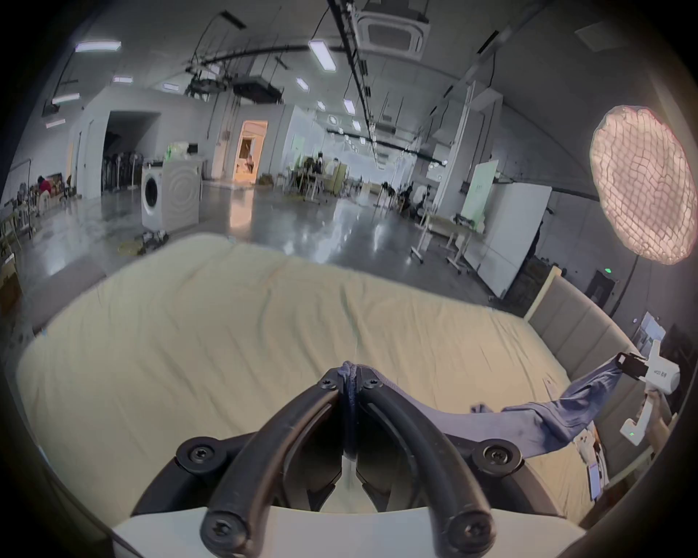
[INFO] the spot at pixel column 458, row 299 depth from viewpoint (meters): 2.2
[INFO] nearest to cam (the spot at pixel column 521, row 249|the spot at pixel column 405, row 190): spot at pixel column 521, row 249
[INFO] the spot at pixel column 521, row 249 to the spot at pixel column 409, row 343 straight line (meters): 2.7
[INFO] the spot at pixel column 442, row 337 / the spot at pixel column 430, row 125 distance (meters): 8.2
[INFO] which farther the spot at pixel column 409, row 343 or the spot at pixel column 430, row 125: spot at pixel column 430, row 125
